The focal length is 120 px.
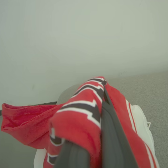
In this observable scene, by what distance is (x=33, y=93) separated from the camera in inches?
29.33

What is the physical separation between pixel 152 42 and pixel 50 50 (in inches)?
21.62

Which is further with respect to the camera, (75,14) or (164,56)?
(164,56)

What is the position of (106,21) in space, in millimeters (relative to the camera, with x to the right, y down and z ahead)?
(106, -292, 555)

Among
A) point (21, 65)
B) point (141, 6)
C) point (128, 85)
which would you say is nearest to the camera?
point (128, 85)

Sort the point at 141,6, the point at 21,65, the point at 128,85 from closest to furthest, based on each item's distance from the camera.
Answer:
1. the point at 128,85
2. the point at 141,6
3. the point at 21,65

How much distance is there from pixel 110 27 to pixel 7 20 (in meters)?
0.458

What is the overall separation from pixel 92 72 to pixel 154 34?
39.3cm

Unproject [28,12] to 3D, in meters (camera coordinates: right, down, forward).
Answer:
(-0.233, -0.303, 0.516)

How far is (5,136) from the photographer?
680mm

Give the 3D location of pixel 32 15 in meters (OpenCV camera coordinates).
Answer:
(-0.222, -0.295, 0.523)

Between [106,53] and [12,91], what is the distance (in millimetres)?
601

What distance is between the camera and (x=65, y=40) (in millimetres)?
592

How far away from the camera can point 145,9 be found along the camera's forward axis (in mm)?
537

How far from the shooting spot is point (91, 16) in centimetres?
53.9

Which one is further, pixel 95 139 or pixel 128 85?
pixel 128 85

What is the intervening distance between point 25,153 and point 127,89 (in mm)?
619

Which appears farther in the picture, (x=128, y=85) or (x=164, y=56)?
(x=164, y=56)

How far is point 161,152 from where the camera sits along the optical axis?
0.216 m

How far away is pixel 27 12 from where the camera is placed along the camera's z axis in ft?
1.694

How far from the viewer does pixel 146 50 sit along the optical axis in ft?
2.142

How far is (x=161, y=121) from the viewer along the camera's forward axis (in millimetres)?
276

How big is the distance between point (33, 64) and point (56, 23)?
0.795 ft
